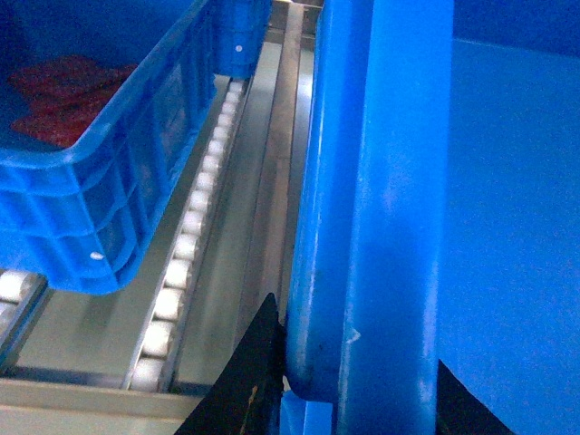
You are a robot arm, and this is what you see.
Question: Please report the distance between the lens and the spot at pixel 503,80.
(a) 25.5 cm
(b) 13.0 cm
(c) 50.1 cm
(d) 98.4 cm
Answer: a

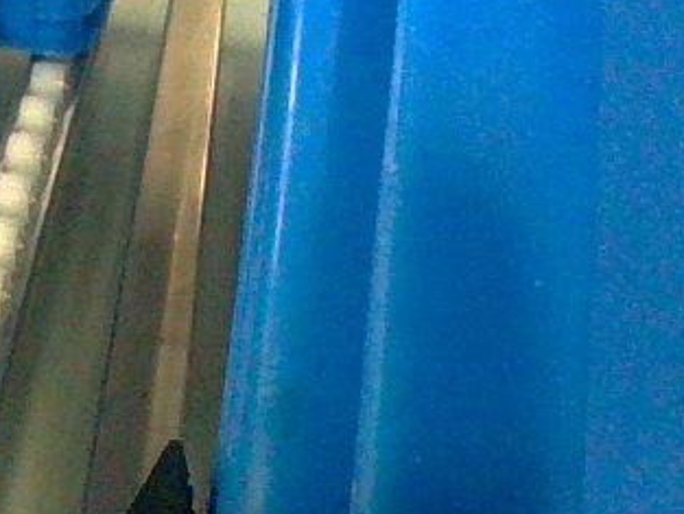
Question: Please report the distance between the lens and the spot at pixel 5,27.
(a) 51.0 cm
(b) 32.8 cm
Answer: a

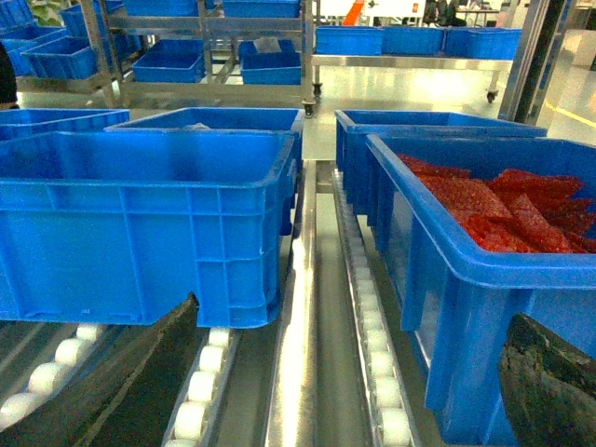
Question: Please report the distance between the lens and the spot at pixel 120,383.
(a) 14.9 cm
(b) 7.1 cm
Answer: b

